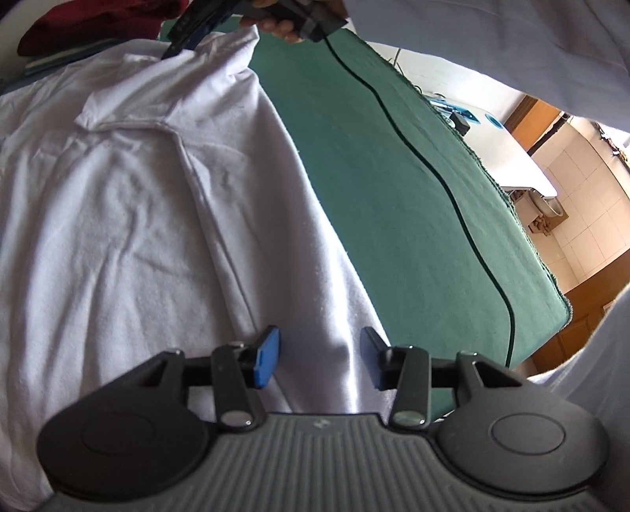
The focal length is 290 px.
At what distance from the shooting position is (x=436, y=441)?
0.05 meters

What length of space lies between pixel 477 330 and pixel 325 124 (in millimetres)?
254

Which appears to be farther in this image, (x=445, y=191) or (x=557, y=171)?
(x=557, y=171)

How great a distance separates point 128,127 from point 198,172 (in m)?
0.10

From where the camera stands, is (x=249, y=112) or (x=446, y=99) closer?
(x=249, y=112)

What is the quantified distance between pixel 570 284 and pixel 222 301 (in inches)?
99.83

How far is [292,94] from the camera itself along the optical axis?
1.024 feet

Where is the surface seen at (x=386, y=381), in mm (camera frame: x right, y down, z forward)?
(22, 43, 98)

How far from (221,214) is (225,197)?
1.6cm

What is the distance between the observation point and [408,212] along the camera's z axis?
0.26 metres

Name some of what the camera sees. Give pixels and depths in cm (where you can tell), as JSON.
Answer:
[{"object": "white sleeve", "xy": [491, 47]}, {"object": "green table cover", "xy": [393, 189], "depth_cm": 27.1}, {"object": "white shirt", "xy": [130, 205], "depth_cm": 17.3}, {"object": "thin dark cable", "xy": [414, 149]}]

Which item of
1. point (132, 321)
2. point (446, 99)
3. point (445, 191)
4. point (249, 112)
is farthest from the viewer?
point (446, 99)

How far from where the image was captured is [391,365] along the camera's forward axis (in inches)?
3.83

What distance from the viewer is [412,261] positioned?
0.757ft

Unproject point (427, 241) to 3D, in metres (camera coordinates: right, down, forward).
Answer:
(0.091, -0.019, 0.248)

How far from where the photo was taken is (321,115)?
0.994 feet

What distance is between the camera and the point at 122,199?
0.568 feet

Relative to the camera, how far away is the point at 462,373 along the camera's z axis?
7.8 centimetres
